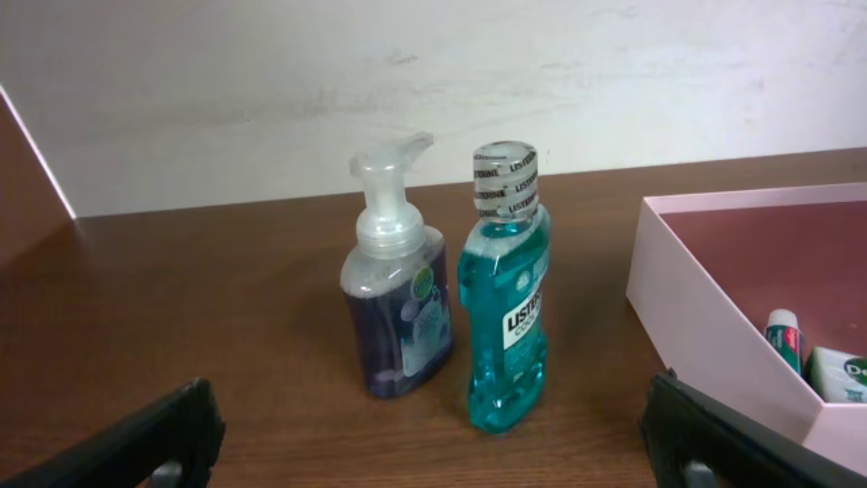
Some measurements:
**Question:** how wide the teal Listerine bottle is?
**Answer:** approximately 4.4 cm

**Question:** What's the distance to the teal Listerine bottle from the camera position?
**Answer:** approximately 21.1 cm

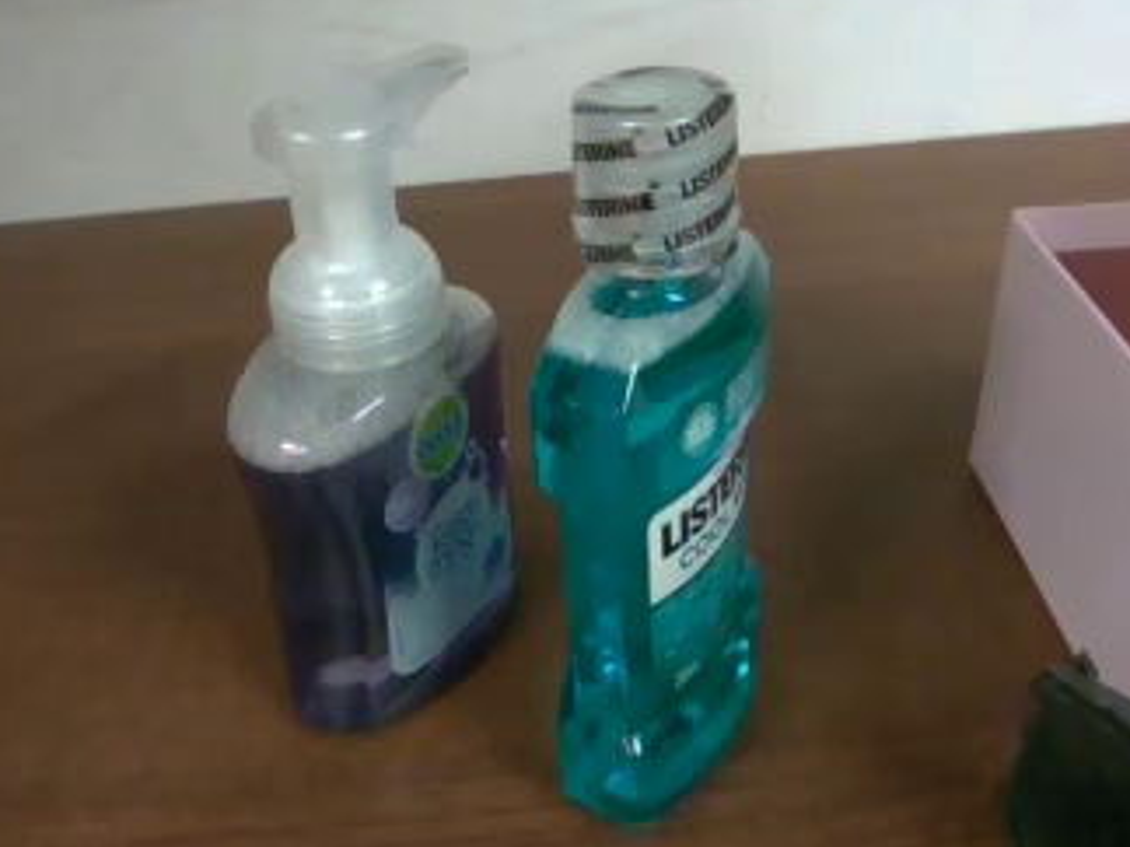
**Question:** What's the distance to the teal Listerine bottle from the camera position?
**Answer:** approximately 21.1 cm

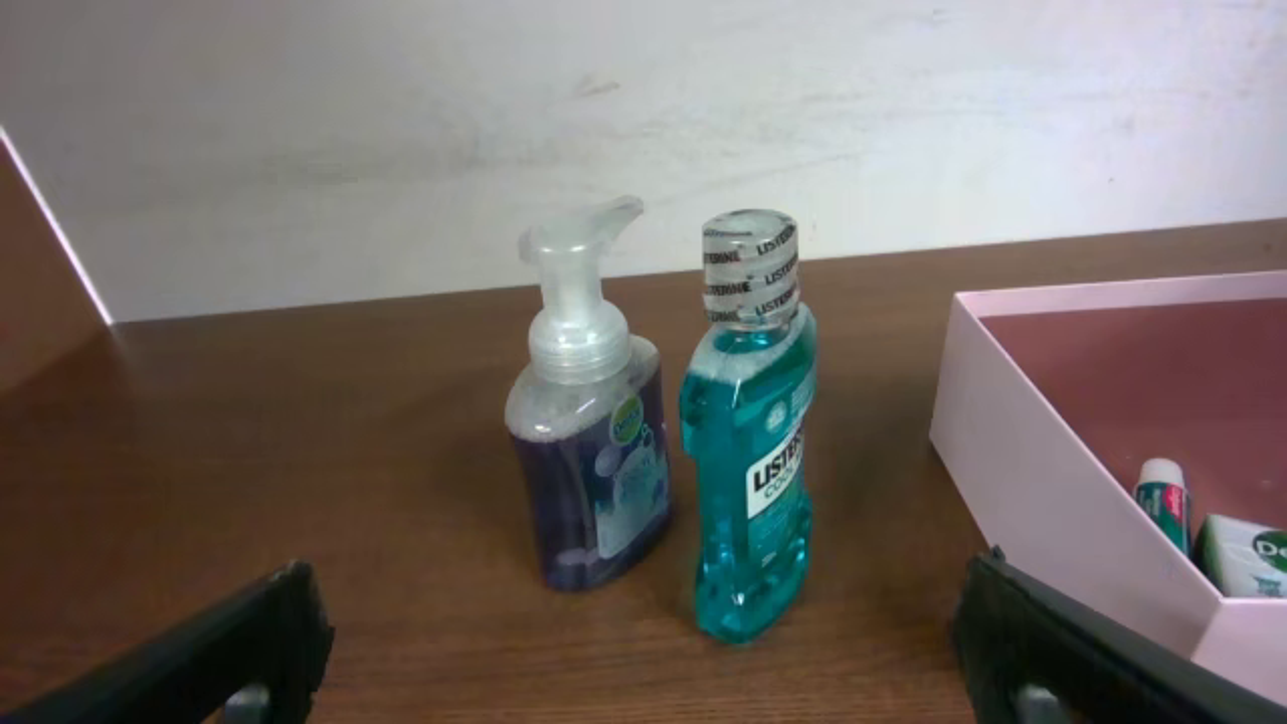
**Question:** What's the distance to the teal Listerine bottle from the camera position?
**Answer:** approximately 21.2 cm

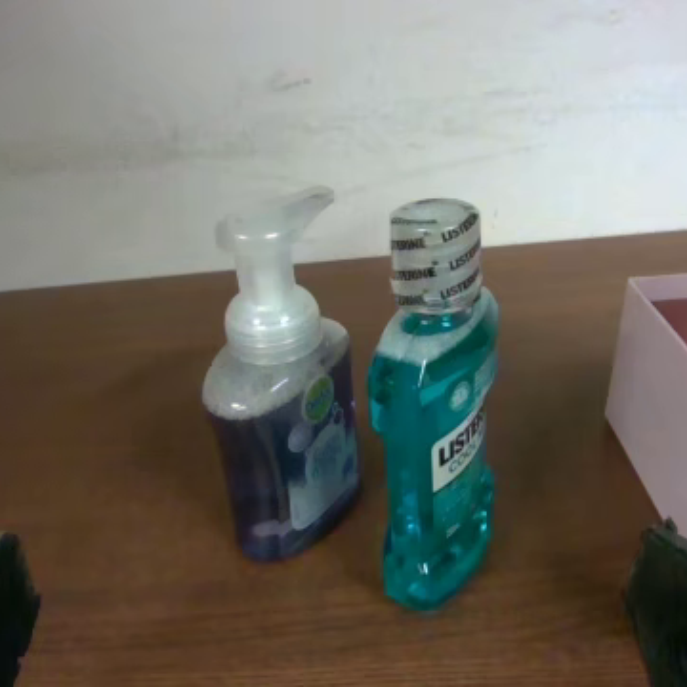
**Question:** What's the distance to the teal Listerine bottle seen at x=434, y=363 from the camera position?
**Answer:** approximately 21.1 cm

